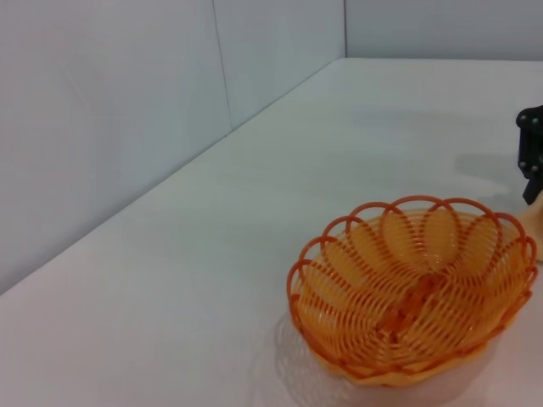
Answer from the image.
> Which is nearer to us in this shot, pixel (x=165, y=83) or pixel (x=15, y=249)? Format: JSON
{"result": "pixel (x=15, y=249)"}
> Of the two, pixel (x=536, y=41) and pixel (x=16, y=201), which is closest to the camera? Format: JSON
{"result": "pixel (x=16, y=201)"}
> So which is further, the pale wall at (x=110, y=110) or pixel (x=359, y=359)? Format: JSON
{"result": "pale wall at (x=110, y=110)"}
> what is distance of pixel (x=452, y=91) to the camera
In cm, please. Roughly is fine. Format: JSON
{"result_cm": 73}
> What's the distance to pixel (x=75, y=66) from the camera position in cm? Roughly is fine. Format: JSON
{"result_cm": 43}
